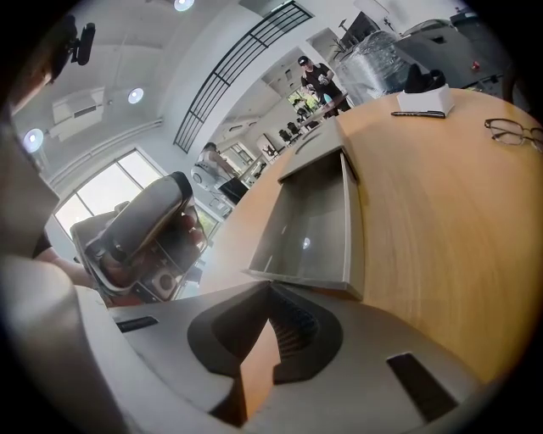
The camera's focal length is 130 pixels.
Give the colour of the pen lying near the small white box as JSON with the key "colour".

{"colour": "black"}

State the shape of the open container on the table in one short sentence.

The open container is rectangular.

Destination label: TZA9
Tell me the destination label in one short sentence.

The destination label is TZA9.

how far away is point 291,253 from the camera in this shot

Close to 17.6 centimeters.

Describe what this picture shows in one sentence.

A gripper is held over a wooden table with an open grey box, a pen and a pair of glasses on it, in a bright room with people in the background.

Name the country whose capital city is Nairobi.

Kenya

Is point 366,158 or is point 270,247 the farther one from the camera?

Point 366,158 is the more distant one.

